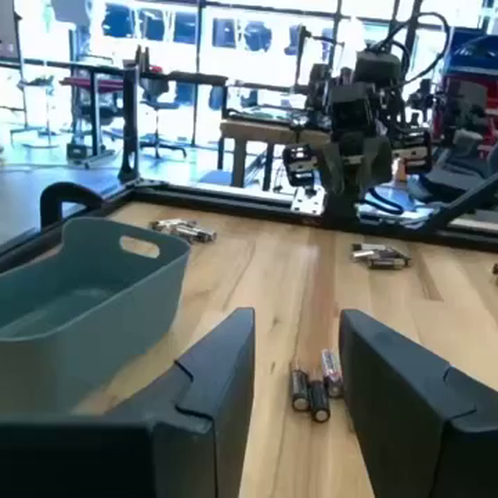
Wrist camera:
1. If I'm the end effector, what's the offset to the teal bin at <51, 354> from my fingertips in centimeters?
left 12.6, down 8.2, forward 11.7
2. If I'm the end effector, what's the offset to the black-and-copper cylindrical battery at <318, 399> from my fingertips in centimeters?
right 3.0, down 14.5, forward 16.0
